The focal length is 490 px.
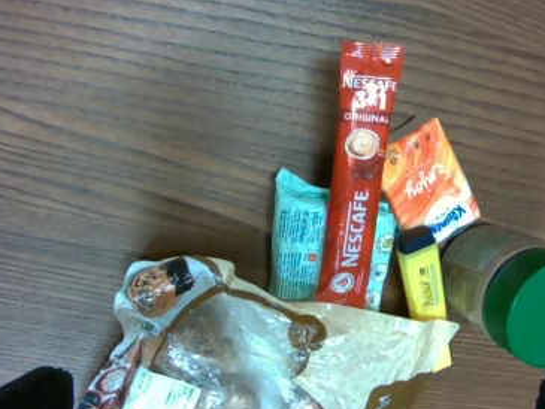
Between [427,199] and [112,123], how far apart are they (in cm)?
19.2

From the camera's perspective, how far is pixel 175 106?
0.286m

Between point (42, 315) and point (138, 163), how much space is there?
0.110 metres

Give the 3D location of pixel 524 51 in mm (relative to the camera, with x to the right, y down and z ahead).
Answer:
(167, -101, 310)

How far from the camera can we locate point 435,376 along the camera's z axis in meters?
0.350

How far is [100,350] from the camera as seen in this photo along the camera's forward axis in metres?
0.309

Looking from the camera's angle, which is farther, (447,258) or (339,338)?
(447,258)

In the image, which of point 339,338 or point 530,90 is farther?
point 530,90

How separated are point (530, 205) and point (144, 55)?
0.901 ft

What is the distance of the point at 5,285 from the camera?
11.54 inches

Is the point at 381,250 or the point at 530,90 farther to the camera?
the point at 530,90

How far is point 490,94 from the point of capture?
0.312 meters

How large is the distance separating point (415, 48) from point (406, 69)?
0.045ft

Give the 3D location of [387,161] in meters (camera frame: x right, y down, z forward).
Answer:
(0.069, -0.025, 0.284)

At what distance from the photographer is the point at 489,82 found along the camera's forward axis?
1.018ft

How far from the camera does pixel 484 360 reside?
1.160 ft

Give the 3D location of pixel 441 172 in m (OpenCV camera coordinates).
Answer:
(0.104, -0.020, 0.292)

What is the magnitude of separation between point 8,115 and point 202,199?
0.114 m

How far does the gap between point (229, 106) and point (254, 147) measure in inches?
1.10

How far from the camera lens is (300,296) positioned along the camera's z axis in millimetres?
296

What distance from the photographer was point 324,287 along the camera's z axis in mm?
285
